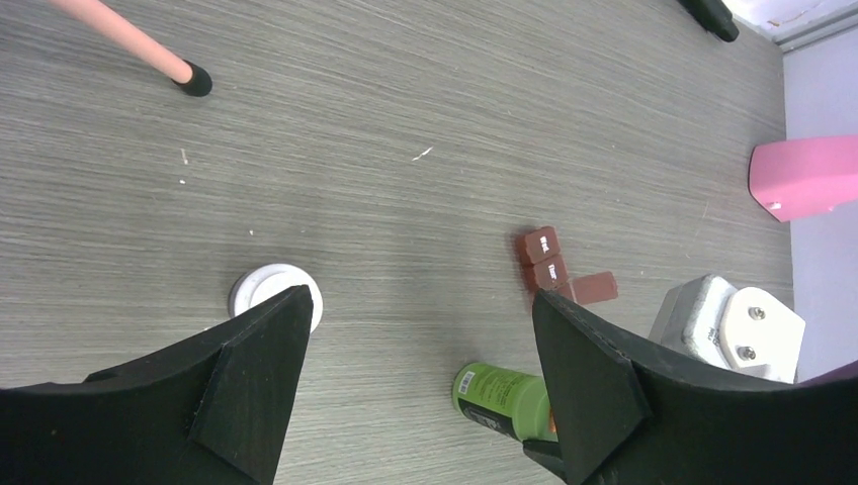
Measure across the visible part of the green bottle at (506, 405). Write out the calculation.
Real size ≈ 4.6 cm
Edge pixels: (500, 431), (515, 370)
Size in pixels = √((515 − 500)² + (431 − 370)²) = 63 px
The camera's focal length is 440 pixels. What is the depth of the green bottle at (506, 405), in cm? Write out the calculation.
Distance = focal length × real size / size in pixels = 440 × 4.6 / 63 = 32.1 cm
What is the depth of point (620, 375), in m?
0.083
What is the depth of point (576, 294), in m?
0.429
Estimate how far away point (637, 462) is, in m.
0.077
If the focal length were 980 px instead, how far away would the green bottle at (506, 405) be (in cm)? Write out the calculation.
Distance = focal length × real size / size in pixels = 980 × 4.6 / 63 = 71.6 cm
